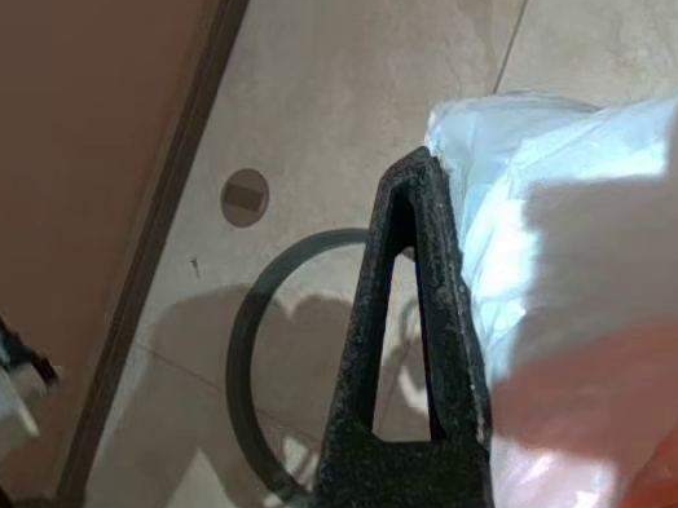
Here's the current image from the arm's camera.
<question>Given 200 cm, is the surface at 359,91 nearer the camera than that? Reply YES or NO.</question>
<answer>YES</answer>
<question>Which is the more distant of the surface at 9,105 and the surface at 144,250? Answer in a sentence.</question>
<answer>Between the surface at 144,250 and the surface at 9,105, the one that lies farther from the camera is the surface at 144,250.</answer>
<question>What is the distance between the camera and the surface at 233,313 in centimeters? Tell me briefly.</question>
<answer>The surface at 233,313 sits 83.3 cm from the camera.</answer>
<question>If I'm looking through this camera, how far away is the surface at 262,388 in centimeters? Answer in a sentence.</question>
<answer>Relative to the camera, the surface at 262,388 sits at a depth of 80.5 cm.</answer>
<question>I'd like the distance from the camera to the surface at 60,217. (Unit: centimeters) Answer in a sentence.</question>
<answer>The surface at 60,217 appears at a camera distance of 78.6 cm.</answer>
